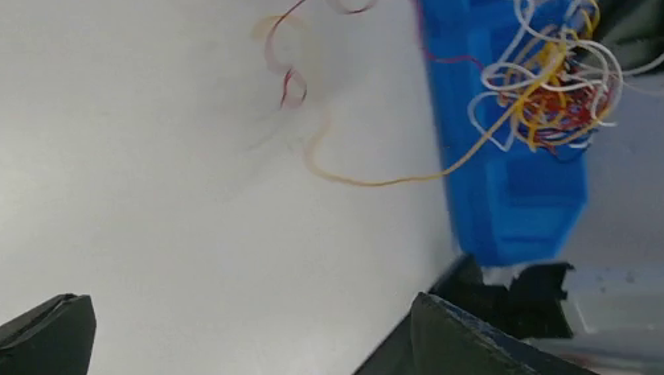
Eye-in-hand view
Straight-line distance, the spot at [192, 139] to the spot at [508, 21] in cm?

44.2cm

Straight-line distance, the spot at [621, 120] to the spot at [50, 263] in cm?

84.2cm

Straight-line distance, the spot at [566, 308] to the spot at [205, 219] in cm?

45.7cm

